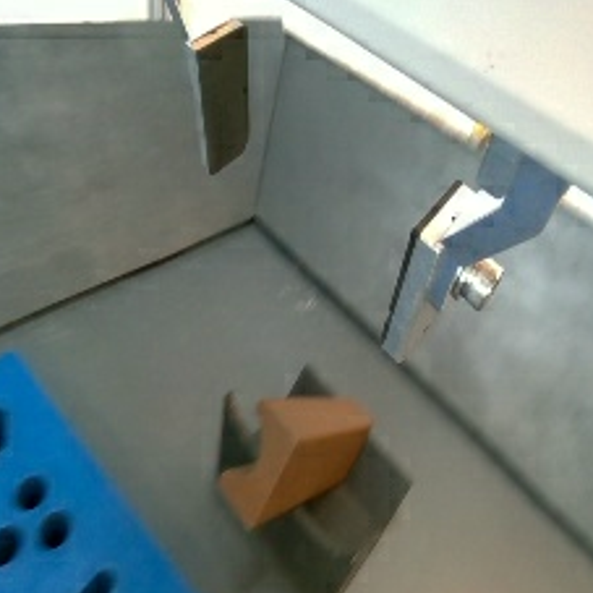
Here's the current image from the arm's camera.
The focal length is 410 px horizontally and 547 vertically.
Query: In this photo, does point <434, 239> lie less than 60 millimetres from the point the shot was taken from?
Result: no
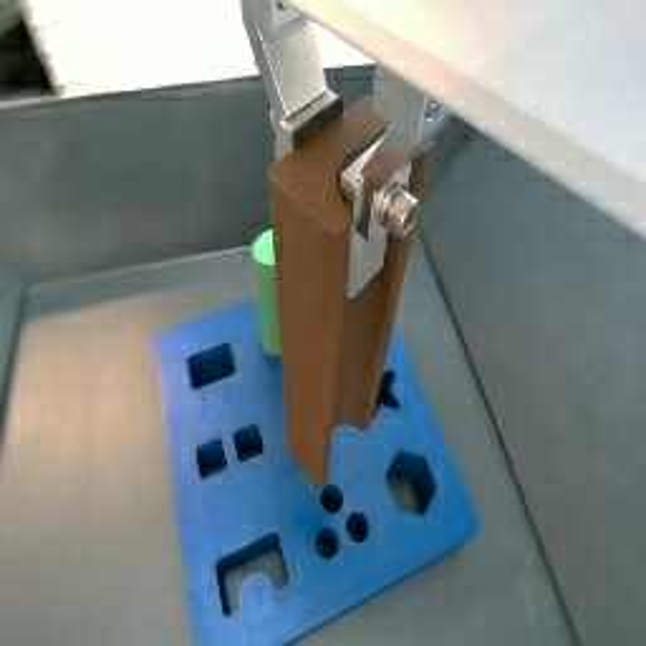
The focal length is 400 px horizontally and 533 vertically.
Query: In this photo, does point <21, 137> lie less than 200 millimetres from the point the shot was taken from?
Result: no
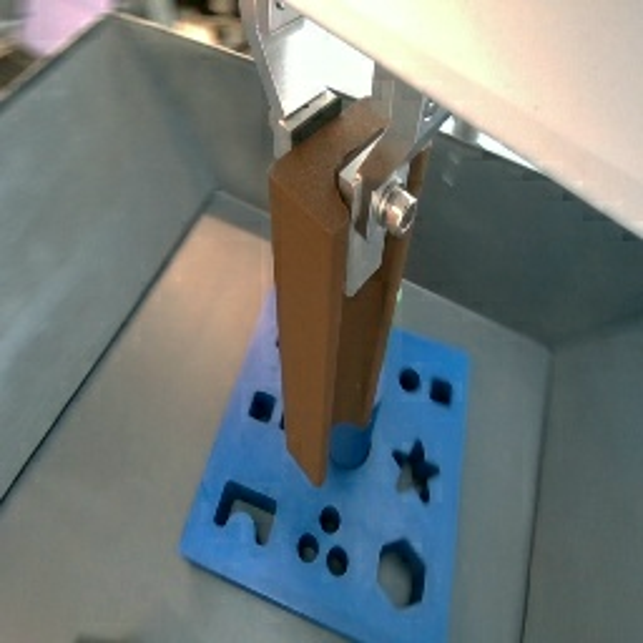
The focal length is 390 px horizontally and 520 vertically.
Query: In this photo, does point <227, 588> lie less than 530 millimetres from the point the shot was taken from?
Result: yes
